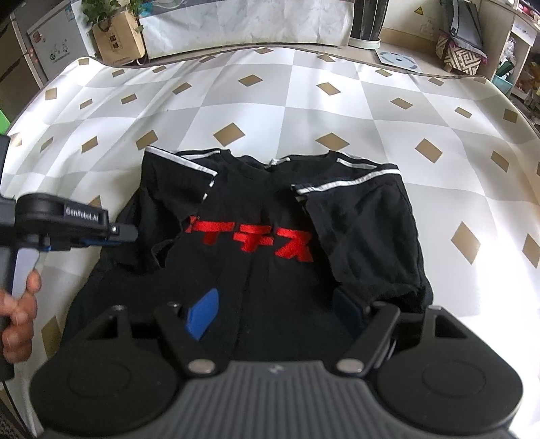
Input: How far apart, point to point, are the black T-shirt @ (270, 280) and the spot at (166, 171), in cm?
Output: The distance from the black T-shirt @ (270, 280) to the spot at (166, 171) is 18.0 centimeters.
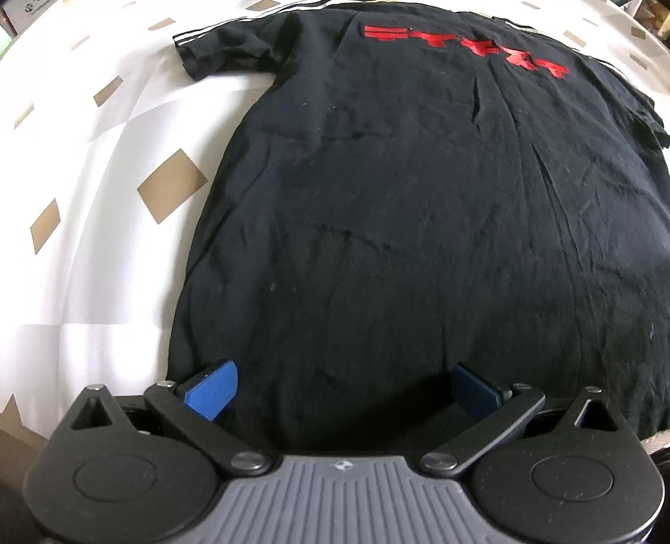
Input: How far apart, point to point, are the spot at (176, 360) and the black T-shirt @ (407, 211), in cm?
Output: The distance from the spot at (176, 360) to the black T-shirt @ (407, 211) is 14.7 centimeters.
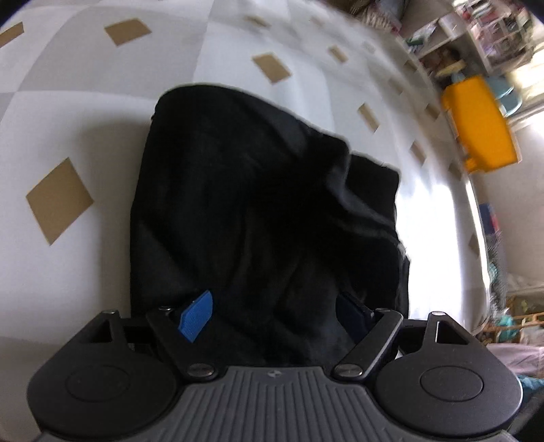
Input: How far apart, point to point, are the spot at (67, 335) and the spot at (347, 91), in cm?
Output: The distance from the spot at (67, 335) to the spot at (347, 91) is 42.8 centimeters.
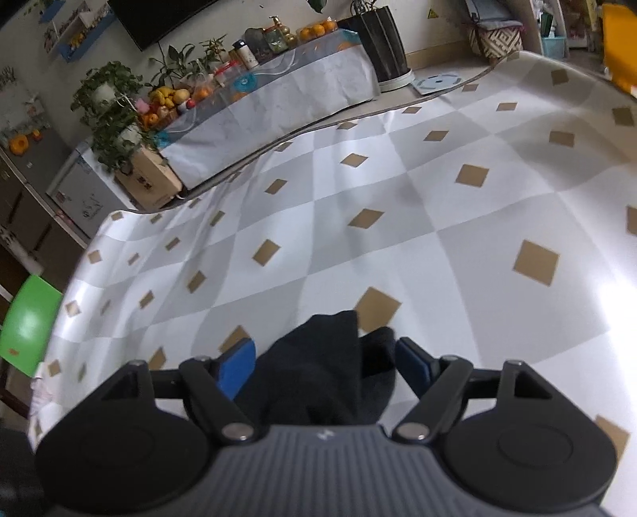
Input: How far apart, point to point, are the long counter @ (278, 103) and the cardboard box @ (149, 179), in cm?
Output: The distance from the long counter @ (278, 103) to the cardboard box @ (149, 179) is 83.8 centimeters.
